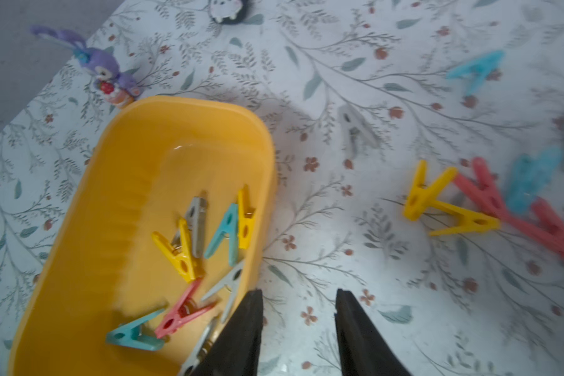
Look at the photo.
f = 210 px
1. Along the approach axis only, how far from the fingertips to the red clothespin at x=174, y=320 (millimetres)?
about 57 millimetres
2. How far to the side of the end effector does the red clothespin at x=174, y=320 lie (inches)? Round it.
left: 4 inches
